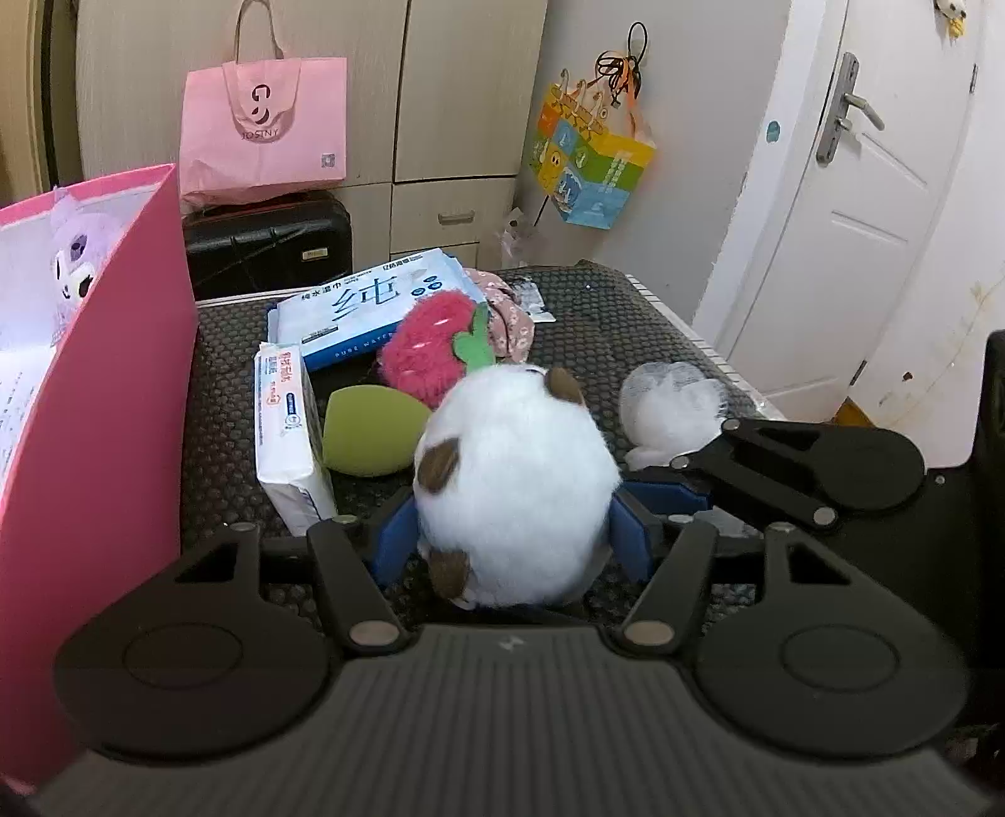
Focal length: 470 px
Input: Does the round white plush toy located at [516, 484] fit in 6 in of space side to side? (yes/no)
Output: Yes
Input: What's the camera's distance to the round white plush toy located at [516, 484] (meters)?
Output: 0.132 m
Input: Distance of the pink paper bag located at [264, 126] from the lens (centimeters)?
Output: 66.1 cm
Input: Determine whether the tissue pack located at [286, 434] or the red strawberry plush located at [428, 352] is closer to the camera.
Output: The tissue pack
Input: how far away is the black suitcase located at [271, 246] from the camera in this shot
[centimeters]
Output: 71.8 cm
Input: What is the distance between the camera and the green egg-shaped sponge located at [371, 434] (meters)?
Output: 0.186 m
